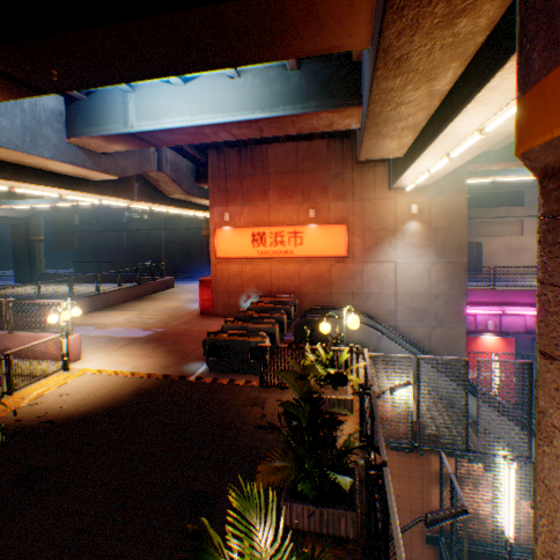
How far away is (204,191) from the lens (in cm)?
2409

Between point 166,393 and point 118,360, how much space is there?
3.76 m

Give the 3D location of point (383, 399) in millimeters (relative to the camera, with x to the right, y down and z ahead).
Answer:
(2639, 3061, 10039)

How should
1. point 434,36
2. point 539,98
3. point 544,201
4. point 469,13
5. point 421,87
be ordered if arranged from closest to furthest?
point 539,98 < point 544,201 < point 469,13 < point 434,36 < point 421,87

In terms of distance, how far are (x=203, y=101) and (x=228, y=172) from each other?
788 cm

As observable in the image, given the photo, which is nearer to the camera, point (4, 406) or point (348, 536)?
point (348, 536)

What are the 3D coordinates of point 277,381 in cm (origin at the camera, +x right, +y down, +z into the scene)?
(-12, 288, 1089)

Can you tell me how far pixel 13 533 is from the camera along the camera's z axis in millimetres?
5258

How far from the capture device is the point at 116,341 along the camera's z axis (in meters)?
15.0

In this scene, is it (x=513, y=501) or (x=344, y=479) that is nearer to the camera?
(x=344, y=479)

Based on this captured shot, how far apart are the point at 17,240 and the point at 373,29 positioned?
1677 inches

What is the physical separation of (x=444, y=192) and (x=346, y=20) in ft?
42.4

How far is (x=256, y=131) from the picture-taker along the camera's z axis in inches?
470

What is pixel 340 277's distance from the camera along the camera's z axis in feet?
60.5

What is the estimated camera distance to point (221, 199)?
19.0 m

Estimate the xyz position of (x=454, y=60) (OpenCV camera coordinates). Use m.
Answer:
(2.70, -3.44, 5.81)

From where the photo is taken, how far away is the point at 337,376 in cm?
900

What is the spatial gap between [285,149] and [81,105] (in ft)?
31.2

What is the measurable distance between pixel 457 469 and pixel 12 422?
1100 cm

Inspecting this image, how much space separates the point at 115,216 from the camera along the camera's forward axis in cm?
4689

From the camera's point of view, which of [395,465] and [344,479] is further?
[395,465]

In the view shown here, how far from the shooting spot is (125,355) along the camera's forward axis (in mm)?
13227

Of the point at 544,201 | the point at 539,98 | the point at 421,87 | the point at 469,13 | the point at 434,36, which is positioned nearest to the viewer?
the point at 539,98
